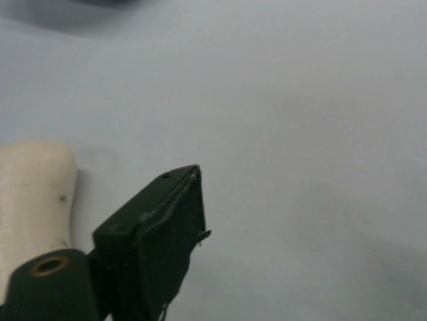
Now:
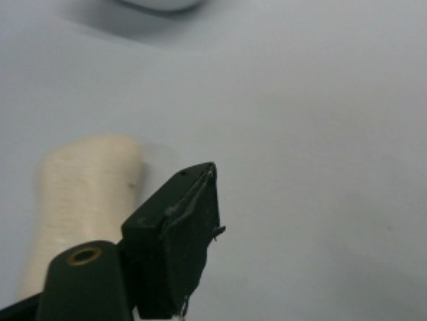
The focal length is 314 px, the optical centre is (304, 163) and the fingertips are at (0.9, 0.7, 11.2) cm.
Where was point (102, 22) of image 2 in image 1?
[33, 15]
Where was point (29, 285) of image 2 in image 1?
out of view
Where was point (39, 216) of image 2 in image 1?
out of view
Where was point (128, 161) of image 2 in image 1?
[58, 170]
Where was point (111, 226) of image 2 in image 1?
[31, 248]
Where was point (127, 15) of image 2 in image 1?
[61, 6]
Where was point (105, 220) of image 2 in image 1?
[23, 242]
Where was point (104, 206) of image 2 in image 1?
[22, 225]
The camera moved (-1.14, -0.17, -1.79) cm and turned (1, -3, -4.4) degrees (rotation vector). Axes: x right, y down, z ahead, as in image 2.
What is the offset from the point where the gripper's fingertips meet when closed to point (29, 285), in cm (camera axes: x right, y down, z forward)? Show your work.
Match in image 1: out of view, so can't triangulate
Depth ≈ 12.3 cm
Right of the camera = (x - centre x) * depth / focal length = (29 - 304) * 12.3 / 314 = -10.8 cm
Down from the camera = (y - centre y) * depth / focal length = (285 - 163) * 12.3 / 314 = 4.8 cm
From the fingertips = (right, down, depth) - fingertips = (-10.8, 4.8, 12.3) - (0.9, 0.7, 11.2) = (-11.7, 4.1, 1.1) cm
Is that point where the fingertips would close? no
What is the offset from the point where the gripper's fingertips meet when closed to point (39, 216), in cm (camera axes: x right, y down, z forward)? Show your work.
Match in image 1: out of view, so can't triangulate
Depth ≈ 13.7 cm
Right of the camera = (x - centre x) * depth / focal length = (39 - 304) * 13.7 / 314 = -11.6 cm
Down from the camera = (y - centre y) * depth / focal length = (216 - 163) * 13.7 / 314 = 2.3 cm
From the fingertips = (right, down, depth) - fingertips = (-11.6, 2.3, 13.7) - (0.9, 0.7, 11.2) = (-12.5, 1.6, 2.5) cm
Is that point where the fingertips would close? no
